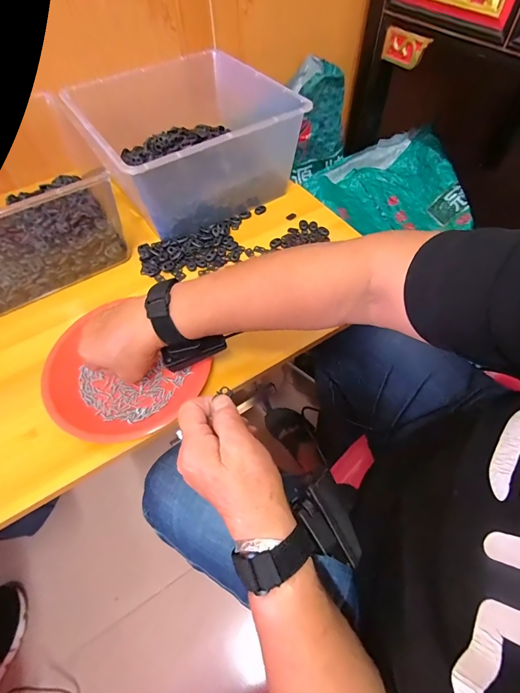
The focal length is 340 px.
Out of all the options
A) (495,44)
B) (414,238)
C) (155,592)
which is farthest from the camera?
(155,592)

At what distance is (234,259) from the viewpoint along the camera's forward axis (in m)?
0.522

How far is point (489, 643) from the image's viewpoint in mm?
163

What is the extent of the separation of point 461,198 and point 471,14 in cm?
35.6

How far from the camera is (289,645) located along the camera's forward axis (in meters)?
0.218

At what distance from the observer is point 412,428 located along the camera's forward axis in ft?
1.427

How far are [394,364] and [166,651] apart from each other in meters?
0.701

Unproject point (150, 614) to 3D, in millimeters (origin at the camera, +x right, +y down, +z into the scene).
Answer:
(-226, 551, 690)

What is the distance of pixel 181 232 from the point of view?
1.752 feet

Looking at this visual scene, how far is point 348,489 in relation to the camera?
18.68 inches

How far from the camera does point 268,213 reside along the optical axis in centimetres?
57.9

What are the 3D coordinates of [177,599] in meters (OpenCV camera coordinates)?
(-0.171, 0.529, 0.700)

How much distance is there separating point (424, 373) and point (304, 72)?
0.745 m

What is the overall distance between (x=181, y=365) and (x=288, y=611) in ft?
0.780

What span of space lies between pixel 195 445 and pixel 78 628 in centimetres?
71.6

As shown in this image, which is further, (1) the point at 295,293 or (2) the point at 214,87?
(2) the point at 214,87

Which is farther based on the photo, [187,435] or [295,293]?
[295,293]

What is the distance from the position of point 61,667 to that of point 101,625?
0.270ft

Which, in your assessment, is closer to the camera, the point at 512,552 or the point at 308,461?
the point at 512,552

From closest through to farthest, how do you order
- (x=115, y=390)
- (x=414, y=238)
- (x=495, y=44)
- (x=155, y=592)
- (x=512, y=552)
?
(x=512, y=552) → (x=414, y=238) → (x=115, y=390) → (x=495, y=44) → (x=155, y=592)

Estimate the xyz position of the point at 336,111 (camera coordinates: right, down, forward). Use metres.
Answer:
(0.182, -0.560, 0.800)

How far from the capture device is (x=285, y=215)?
1.893ft

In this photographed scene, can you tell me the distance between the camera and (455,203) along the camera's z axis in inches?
33.11
